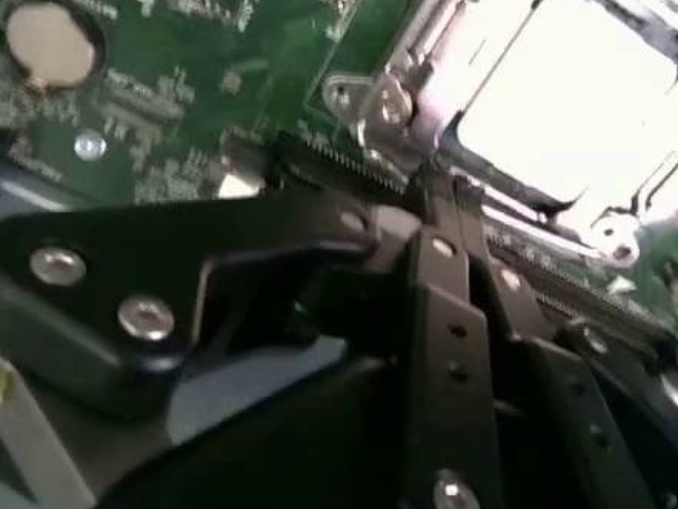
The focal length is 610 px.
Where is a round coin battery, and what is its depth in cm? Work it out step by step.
Position in the image: (49, 43)
Endpoints: (19, 63), (91, 17)
Apparent span = sqrt((91 - 19)^2 + (63 - 17)^2) = 85 px
True span ≈ 2.1 cm
Depth = focal length * true span / apparent span = 610 * 2.1 / 85 = 15.1 cm
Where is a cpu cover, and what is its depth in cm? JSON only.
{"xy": [432, 19], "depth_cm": 14.0}
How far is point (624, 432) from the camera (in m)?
0.100
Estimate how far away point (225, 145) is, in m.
0.163
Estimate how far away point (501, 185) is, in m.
0.165
